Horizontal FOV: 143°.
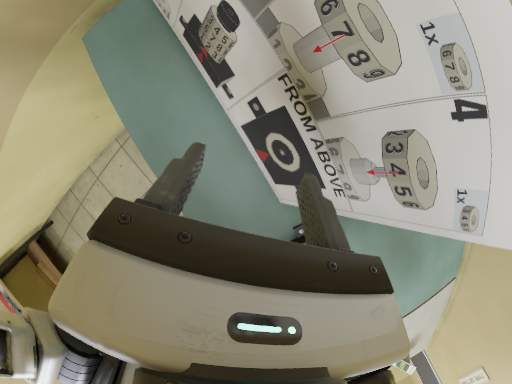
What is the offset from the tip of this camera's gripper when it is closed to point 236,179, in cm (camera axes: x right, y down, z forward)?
(-2.7, -0.2, 15.5)

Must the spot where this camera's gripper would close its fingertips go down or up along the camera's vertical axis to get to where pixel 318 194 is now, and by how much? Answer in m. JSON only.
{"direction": "down", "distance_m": 0.018}

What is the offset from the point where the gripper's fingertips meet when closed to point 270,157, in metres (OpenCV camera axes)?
(0.020, -0.026, 0.103)

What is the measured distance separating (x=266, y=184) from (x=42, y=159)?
857 mm

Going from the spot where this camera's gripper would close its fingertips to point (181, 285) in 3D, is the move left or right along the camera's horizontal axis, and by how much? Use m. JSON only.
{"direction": "left", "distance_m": 0.017}

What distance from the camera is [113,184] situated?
1.161 meters

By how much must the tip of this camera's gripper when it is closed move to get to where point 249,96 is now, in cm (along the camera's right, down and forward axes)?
(-0.5, -8.5, 5.1)

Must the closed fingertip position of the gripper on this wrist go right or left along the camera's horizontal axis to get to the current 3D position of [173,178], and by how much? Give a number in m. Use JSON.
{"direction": "left", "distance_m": 0.040}

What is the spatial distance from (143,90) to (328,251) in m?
0.313

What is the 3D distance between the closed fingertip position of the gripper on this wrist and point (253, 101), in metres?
0.095

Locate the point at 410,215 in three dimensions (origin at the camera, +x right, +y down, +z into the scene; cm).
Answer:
(12.6, 1.9, 13.4)

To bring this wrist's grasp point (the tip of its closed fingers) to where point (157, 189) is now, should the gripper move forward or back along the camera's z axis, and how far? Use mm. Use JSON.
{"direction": "back", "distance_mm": 64}

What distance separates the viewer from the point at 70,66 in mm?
257

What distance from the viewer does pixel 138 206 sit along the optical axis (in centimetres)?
6.1

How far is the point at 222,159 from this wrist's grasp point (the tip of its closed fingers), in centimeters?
15.3

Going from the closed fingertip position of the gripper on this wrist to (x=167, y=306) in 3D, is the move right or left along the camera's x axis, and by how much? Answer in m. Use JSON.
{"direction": "left", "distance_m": 0.019}

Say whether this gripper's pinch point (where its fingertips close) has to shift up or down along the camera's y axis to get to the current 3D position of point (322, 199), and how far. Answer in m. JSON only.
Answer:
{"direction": "down", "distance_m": 0.022}

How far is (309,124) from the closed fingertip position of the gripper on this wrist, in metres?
0.065

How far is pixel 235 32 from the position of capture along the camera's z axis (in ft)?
0.487

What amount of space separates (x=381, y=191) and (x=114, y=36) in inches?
16.35
